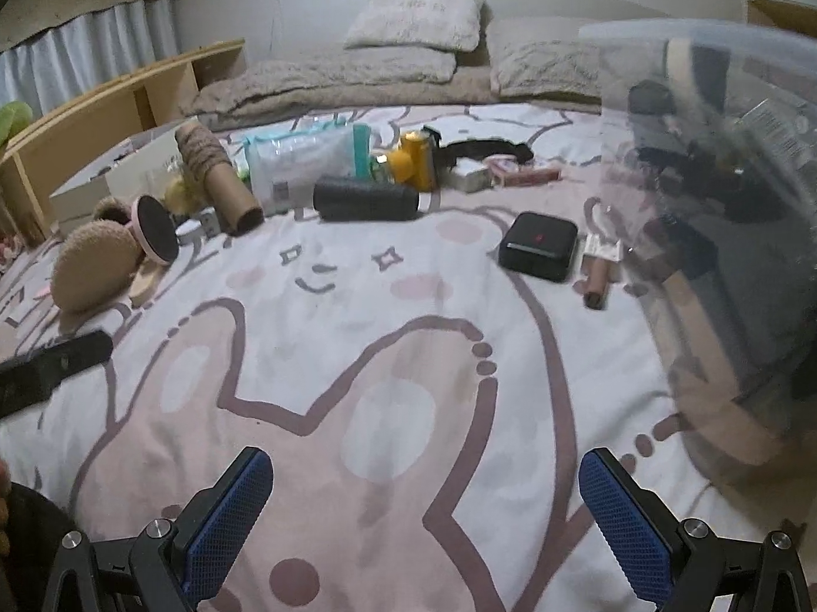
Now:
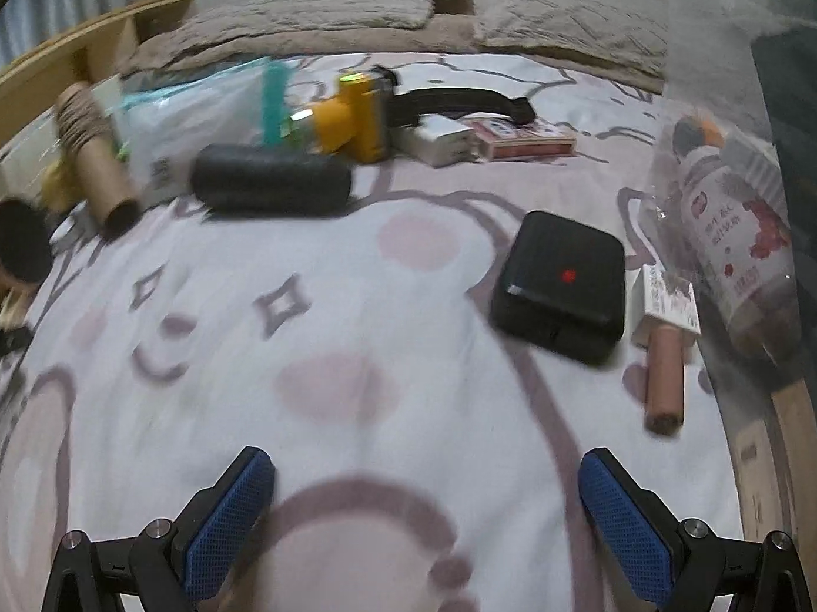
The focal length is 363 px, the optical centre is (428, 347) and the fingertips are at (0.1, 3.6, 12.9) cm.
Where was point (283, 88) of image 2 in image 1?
[367, 141]
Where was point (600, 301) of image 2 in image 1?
[555, 247]
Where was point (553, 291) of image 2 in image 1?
[529, 244]
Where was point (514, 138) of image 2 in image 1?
[517, 172]
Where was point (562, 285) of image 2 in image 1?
[535, 242]
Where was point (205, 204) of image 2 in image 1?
[318, 213]
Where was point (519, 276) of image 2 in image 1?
[512, 239]
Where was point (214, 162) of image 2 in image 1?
[329, 187]
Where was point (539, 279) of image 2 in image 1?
[523, 240]
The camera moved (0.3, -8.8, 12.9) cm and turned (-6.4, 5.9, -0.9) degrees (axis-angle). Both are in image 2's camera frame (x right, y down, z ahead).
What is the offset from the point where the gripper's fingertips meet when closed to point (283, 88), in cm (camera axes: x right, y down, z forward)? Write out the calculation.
Match in image 1: (367, 141)
Lens distortion: too large to triangulate
Depth ≈ 20.0 cm
Right of the camera ≈ -10.7 cm
Down from the camera ≈ -19.0 cm
From the fingertips = (right, down, depth) − fingertips = (-10.7, -19.0, 20.0) − (0.1, 3.6, 12.9) = (-10.8, -22.6, 7.1) cm
Between the fingers? no
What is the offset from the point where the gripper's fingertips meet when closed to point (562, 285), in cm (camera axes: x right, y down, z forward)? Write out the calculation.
Match in image 1: (535, 242)
Lens distortion: too large to triangulate
Depth ≈ 14.0 cm
Right of the camera ≈ 5.5 cm
Down from the camera ≈ -2.5 cm
From the fingertips = (right, down, depth) − fingertips = (5.5, -2.5, 14.0) − (0.1, 3.6, 12.9) = (5.4, -6.1, 1.1) cm
Between the fingers? no
